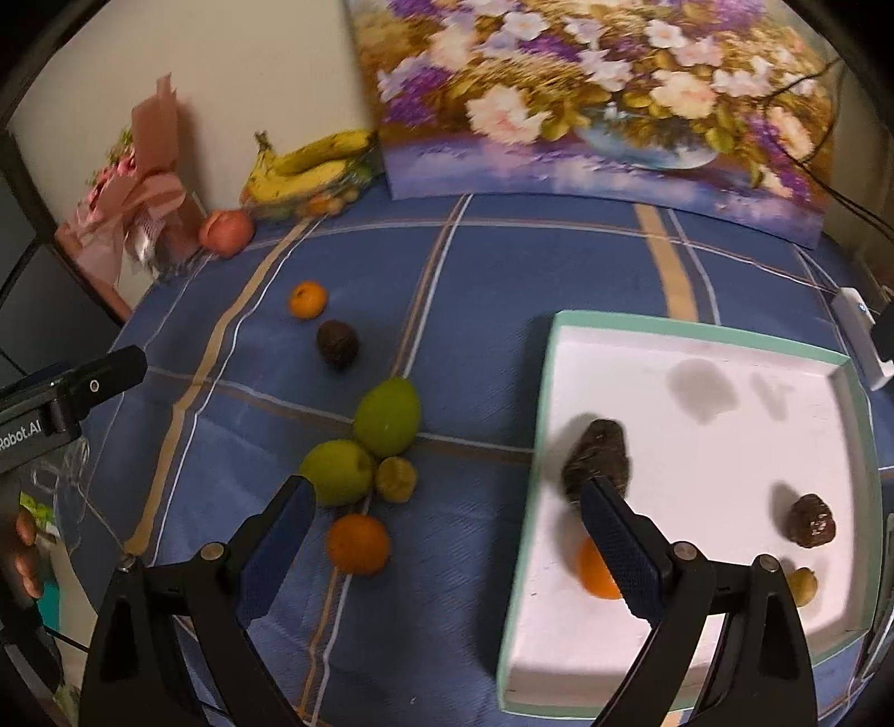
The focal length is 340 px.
Someone named the side of the flower painting that the dark wrinkled fruit at (336,339) is on and got it wrong. Which side did they name, right or left? Answer: right
If a scanner read the photo column by column starting from the right, which would it reach first: the orange at (358,546) or the flower painting? Answer: the flower painting
Using a depth slice that isolates whichever of the flower painting and the orange at (358,546) is nearer, would the slice contain the orange at (358,546)? Answer: yes
A shout from the camera bounces off each object. Which of the orange at (358,546) or the flower painting sends its echo back quicker? Answer: the orange
